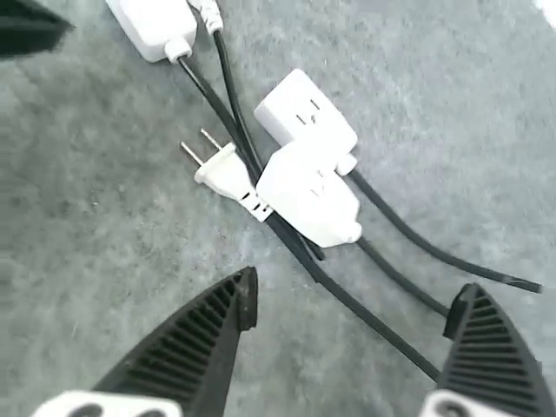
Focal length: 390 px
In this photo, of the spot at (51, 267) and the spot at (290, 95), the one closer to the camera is the spot at (51, 267).
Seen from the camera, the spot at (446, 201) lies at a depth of 233 mm.
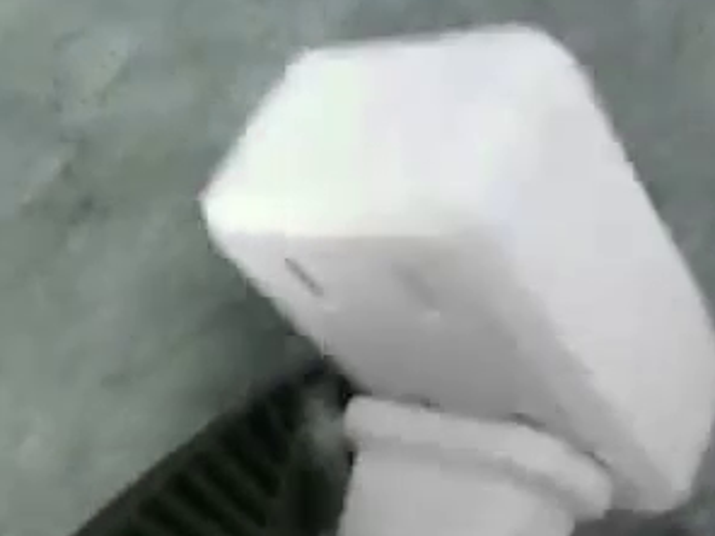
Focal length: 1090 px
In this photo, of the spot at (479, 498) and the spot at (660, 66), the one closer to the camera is the spot at (479, 498).
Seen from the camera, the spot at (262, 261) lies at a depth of 105 mm.
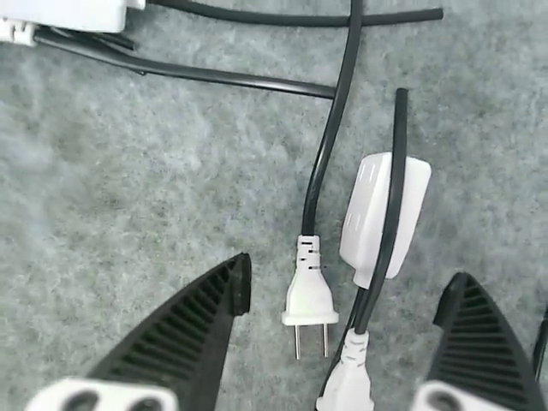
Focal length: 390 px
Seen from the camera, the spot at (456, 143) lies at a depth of 184 mm.
